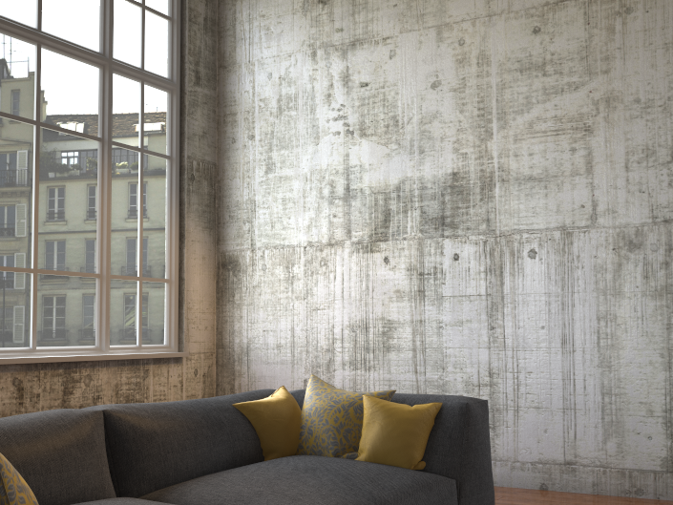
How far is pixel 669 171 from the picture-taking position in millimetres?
5622

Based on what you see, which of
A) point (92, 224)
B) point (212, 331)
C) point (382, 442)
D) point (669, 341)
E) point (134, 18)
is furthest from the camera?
point (212, 331)

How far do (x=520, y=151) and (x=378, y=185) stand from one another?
120 cm

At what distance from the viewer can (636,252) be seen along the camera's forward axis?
5.69 meters

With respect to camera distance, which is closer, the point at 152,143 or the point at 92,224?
the point at 92,224

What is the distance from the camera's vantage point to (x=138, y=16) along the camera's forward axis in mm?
7050

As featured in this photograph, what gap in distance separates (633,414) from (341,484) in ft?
10.4

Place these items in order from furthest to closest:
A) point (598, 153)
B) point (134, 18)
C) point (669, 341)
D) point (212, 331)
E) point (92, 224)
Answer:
point (212, 331) → point (134, 18) → point (92, 224) → point (598, 153) → point (669, 341)

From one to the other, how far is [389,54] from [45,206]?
2867 millimetres

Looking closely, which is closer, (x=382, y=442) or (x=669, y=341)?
(x=382, y=442)

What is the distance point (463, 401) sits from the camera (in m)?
3.71

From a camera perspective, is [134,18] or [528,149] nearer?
[528,149]

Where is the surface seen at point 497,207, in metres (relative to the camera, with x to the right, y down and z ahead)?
(1.20, -0.33, 6.24)

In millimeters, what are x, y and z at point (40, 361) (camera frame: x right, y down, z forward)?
(-1992, 738, 5832)

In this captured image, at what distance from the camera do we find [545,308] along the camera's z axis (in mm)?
5989

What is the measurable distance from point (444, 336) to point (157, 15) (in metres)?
3.58

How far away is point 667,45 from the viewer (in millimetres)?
5700

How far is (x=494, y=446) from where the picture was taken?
6.11 metres

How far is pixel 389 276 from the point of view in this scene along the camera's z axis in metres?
6.67

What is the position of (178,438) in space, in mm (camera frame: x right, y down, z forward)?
(-630, 742, 3392)

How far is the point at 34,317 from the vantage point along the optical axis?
19.7 feet

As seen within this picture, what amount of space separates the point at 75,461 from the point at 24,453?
0.20 meters

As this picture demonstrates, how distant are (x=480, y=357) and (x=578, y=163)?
1.58 meters
